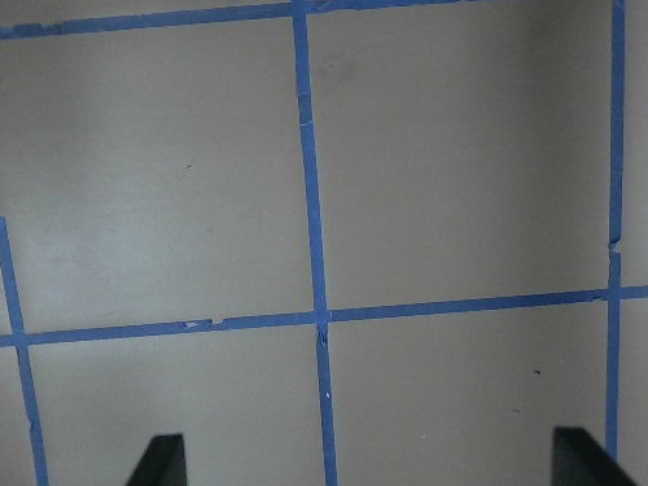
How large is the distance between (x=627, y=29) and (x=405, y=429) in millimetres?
361

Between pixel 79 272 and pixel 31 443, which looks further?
pixel 31 443

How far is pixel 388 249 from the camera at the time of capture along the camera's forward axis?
48.0cm

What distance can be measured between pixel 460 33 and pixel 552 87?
0.08 meters

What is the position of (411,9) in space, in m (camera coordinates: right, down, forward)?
(0.065, -0.172, 0.441)

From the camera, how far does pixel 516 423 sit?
1.686ft

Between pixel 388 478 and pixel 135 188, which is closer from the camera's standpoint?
pixel 135 188

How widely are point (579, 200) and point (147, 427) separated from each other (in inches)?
15.69

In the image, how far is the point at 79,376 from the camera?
1.639 feet

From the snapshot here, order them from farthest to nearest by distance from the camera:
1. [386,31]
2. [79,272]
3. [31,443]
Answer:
[31,443]
[79,272]
[386,31]

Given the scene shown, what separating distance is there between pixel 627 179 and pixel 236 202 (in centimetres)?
30.6

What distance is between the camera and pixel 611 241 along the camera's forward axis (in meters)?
0.48

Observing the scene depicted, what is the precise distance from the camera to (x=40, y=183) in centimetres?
46.5

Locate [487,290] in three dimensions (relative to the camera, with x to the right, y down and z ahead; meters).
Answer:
(0.132, 0.039, 0.489)

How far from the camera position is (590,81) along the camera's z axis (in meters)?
0.45

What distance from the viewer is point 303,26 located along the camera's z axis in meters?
0.44

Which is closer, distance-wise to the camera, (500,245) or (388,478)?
(500,245)

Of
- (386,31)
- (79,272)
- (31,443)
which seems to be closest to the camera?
(386,31)

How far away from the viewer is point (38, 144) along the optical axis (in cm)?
45.8

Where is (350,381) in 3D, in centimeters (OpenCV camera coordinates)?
(2.2, 11.5, 50.4)

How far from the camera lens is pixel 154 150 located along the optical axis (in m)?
0.46

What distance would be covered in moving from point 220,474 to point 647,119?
0.45 m

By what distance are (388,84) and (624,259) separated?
236 millimetres
